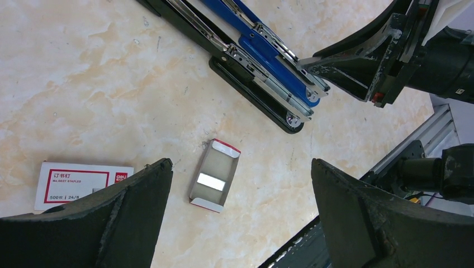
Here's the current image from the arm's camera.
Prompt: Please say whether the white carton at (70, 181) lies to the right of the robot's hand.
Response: No.

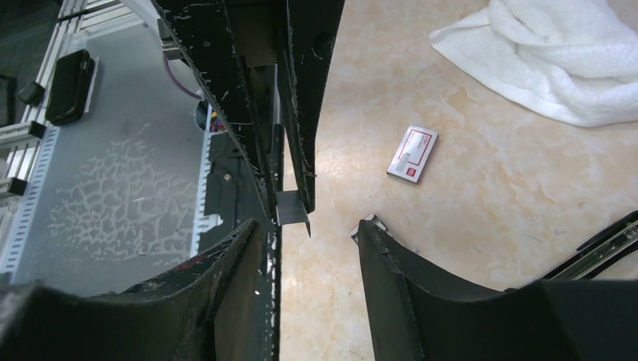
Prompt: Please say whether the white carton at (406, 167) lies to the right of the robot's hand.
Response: Yes.

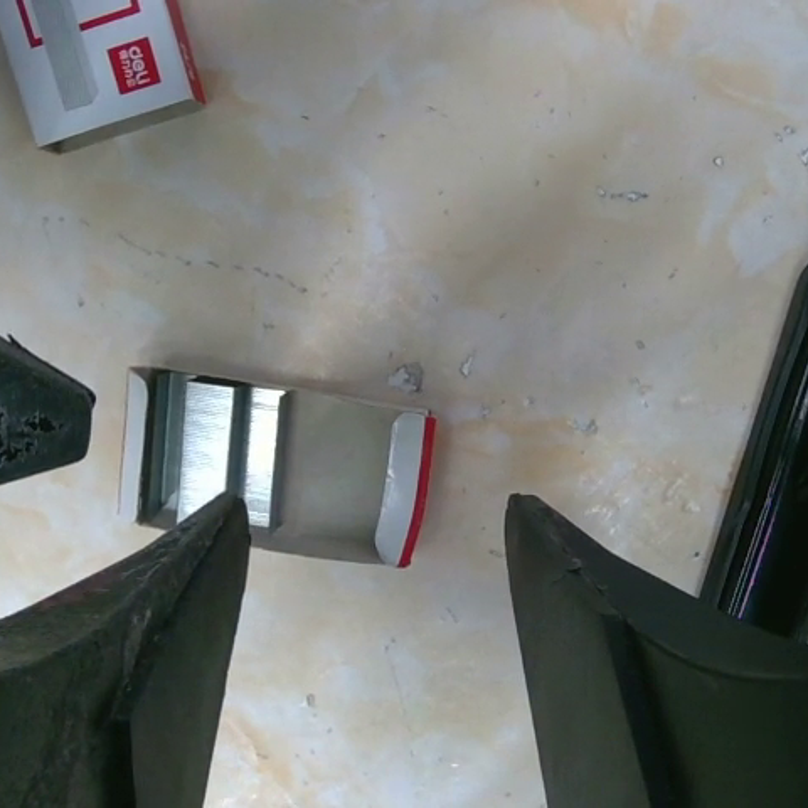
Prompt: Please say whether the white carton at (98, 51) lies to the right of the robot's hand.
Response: No.

